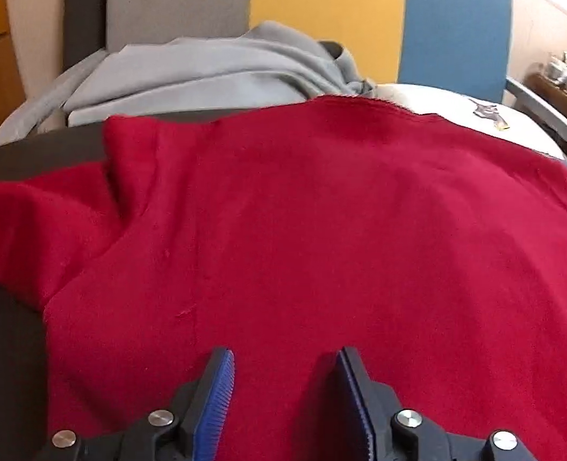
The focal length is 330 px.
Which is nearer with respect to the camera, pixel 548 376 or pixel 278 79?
pixel 548 376

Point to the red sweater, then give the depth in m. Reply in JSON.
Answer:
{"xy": [372, 241], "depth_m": 0.162}

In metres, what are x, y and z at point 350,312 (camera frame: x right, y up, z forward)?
(0.028, -0.034, 0.133)

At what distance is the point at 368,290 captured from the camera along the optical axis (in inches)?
5.55

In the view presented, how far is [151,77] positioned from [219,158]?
1.480 feet

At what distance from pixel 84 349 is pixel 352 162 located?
0.187 meters

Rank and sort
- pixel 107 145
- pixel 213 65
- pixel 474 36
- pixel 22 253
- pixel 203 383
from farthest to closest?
1. pixel 474 36
2. pixel 213 65
3. pixel 107 145
4. pixel 22 253
5. pixel 203 383

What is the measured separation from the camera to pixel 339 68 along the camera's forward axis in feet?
2.185

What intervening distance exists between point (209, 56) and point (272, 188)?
51.3 centimetres

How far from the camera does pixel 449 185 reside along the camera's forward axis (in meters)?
0.199

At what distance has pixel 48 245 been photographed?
135 millimetres

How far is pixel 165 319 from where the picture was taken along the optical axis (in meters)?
0.128

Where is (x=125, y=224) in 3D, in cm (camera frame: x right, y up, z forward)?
(-8.6, 0.5, 16.5)

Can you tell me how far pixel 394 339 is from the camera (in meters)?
0.123

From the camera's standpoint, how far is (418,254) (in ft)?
0.506

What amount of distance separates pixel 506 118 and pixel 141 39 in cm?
92.1

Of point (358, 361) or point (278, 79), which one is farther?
point (278, 79)

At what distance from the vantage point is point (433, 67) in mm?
754
